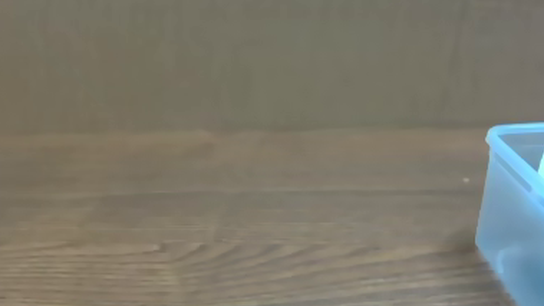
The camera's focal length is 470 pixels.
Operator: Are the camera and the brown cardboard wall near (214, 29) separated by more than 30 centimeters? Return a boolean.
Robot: True
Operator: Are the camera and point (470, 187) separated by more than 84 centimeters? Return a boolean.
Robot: False
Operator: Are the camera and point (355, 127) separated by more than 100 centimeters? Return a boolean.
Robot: False
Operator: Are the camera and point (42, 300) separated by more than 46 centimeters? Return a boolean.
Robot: False
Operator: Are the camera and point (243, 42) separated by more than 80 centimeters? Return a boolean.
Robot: False
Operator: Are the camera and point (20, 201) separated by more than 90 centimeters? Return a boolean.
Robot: False
